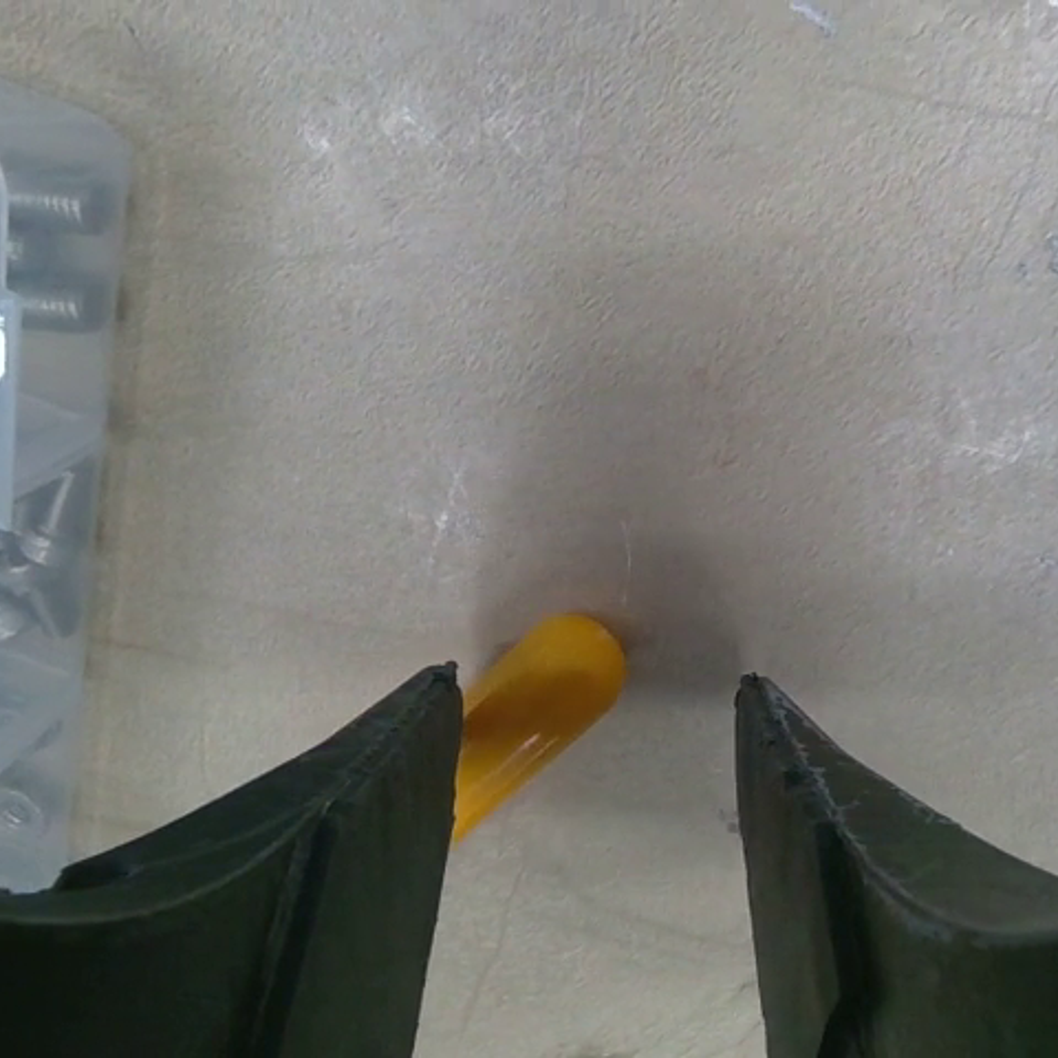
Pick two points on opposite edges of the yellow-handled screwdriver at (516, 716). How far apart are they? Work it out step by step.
True span ≈ 1.8 cm
Endpoints: (481, 676), (553, 759)
Apparent span = √((553 − 481)² + (759 − 676)²) = 110 px
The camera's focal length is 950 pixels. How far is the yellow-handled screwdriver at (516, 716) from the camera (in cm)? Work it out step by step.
Distance = focal length × true span ÷ apparent span = 950 × 1.8 ÷ 110 = 15.5 cm
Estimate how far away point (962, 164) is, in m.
0.120
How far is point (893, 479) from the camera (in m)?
0.140
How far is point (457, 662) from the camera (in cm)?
16.1
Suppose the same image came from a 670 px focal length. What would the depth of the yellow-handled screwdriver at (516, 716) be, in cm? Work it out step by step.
Distance = focal length × true span ÷ apparent span = 670 × 1.8 ÷ 110 = 11.0 cm
